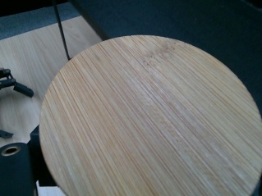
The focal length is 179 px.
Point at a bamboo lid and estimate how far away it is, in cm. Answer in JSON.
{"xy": [152, 113], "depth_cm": 6.9}
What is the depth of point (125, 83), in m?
0.077
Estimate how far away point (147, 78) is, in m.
0.078
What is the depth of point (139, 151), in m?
0.062
